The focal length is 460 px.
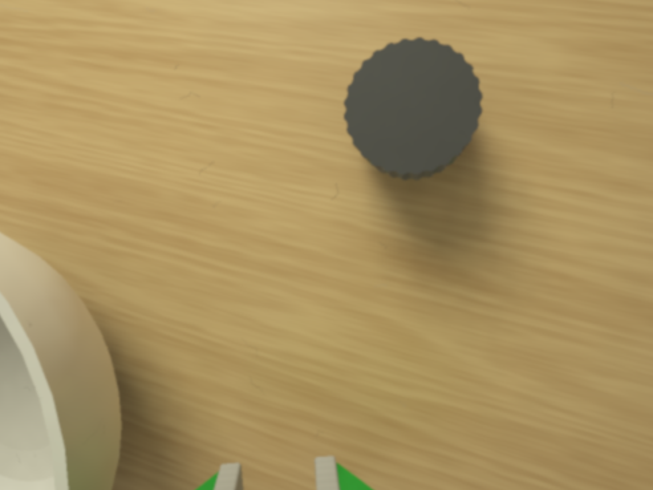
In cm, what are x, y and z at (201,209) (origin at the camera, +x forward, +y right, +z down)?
(12.5, -3.5, -1.0)

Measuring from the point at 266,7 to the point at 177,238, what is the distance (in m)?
0.067

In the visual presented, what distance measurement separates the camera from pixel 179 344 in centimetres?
13.0

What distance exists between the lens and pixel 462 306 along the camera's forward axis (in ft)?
0.375

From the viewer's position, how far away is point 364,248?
0.118 m

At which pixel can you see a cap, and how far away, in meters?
[413,108], 0.093 meters

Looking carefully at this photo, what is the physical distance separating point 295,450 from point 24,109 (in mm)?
128

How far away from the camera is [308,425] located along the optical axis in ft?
0.407

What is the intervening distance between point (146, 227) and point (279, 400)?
0.200 ft

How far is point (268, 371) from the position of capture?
0.411ft

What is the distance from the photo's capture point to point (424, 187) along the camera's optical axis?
0.114 metres

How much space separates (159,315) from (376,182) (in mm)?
72

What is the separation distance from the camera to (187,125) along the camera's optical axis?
0.408ft

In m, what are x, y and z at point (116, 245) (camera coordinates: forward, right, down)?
(0.131, -0.062, 0.000)

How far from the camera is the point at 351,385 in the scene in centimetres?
12.1
